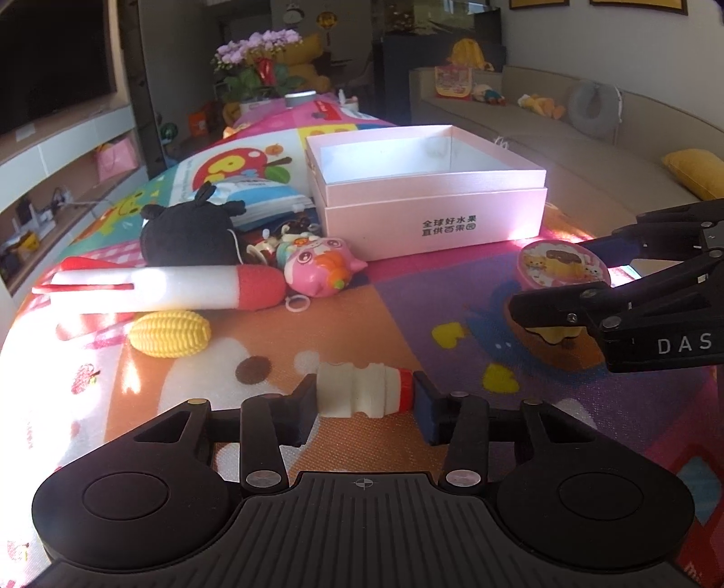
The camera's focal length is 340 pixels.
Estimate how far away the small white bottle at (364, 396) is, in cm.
14.5
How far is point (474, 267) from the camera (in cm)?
25.8
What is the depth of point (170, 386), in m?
0.183
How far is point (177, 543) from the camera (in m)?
0.039
